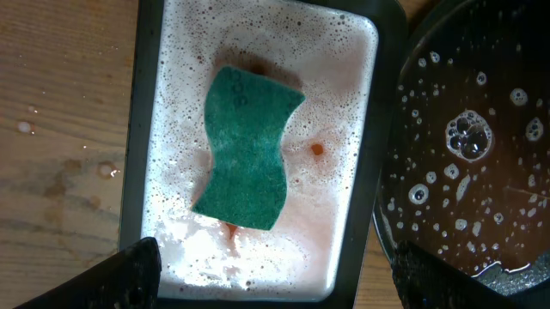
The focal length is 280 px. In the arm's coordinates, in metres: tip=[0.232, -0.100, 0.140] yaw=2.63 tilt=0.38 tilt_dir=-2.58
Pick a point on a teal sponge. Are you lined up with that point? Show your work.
Teal sponge: pixel (249, 147)
Where the gripper would land: (245, 179)
Offset right in the picture ≈ 0.003 m
Offset up in the picture ≈ 0.026 m
Picture right, in the arm's axes = (cos(yaw), sin(yaw)) = (cos(2.63), sin(2.63)) = (-0.872, 0.490)
Picture up, in the arm's axes = (-sin(yaw), cos(yaw)) = (-0.490, -0.872)
Move = offset right · picture right + offset up · picture up = 0.003 · (-0.872, 0.490) + 0.026 · (-0.490, -0.872) = (-0.015, -0.021) m
Target = tip + move = (0.232, -0.100) + (-0.015, -0.021) = (0.217, -0.121) m
Distance to move = √((-0.015)² + (-0.021)²) = 0.026 m
Lined up (within 0.02 m)? 0.026 ≥ 0.02, so no
